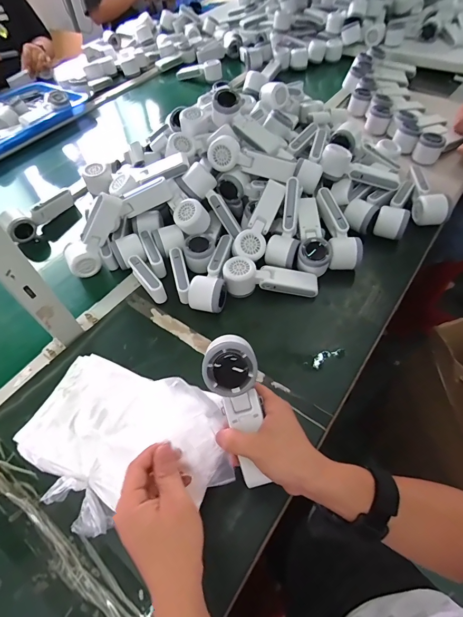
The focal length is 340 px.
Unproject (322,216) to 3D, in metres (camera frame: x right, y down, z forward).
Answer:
(0.175, -0.177, 0.659)

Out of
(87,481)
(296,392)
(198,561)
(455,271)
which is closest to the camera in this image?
(198,561)

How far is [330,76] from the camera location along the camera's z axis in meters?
1.23

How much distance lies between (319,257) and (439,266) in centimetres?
67.3

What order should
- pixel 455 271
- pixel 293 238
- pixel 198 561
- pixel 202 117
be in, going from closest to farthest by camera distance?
pixel 198 561
pixel 293 238
pixel 202 117
pixel 455 271

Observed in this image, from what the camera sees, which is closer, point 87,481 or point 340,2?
point 87,481

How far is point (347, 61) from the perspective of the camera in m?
1.18

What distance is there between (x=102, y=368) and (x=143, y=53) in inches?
50.93

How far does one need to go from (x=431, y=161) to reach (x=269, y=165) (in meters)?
0.42

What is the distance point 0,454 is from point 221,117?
699mm

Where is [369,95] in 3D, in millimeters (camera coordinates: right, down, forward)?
(367, -564, 906)

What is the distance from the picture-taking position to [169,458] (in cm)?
33.4

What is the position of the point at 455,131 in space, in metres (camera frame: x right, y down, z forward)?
(0.532, -0.421, 0.810)

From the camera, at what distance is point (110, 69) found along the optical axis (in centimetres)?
122.7

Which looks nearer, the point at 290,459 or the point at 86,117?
the point at 290,459

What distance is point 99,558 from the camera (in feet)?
1.31

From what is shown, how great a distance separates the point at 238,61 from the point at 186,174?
91.5cm

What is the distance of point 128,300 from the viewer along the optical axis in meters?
0.62

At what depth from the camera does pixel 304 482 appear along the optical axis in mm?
347

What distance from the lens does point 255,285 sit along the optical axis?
615mm

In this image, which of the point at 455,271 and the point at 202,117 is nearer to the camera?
the point at 202,117

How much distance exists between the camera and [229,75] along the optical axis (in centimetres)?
131.4

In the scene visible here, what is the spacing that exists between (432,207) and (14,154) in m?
1.11
